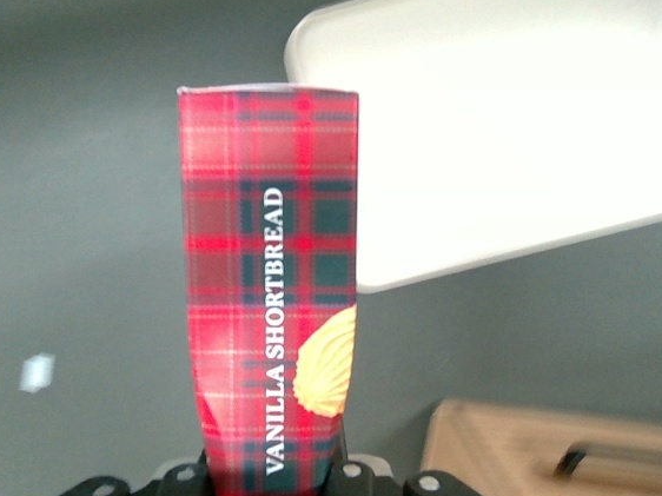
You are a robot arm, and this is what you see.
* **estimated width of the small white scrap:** 34 mm.
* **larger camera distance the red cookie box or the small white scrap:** The small white scrap.
